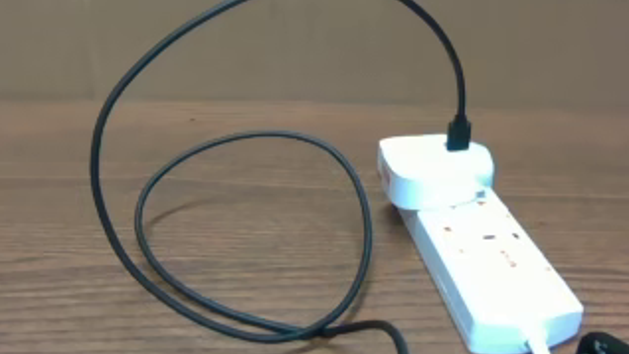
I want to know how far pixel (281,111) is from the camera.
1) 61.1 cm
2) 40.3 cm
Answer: 1
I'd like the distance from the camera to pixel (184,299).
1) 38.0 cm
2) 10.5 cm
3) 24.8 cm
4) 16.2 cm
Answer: 1
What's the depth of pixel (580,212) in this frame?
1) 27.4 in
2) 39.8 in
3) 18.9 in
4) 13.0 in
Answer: 3
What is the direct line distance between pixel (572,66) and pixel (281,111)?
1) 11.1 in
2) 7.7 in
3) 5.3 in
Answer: 1
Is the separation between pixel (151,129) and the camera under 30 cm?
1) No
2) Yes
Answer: 1
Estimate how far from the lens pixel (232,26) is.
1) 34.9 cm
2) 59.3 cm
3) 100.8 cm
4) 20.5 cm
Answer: 2
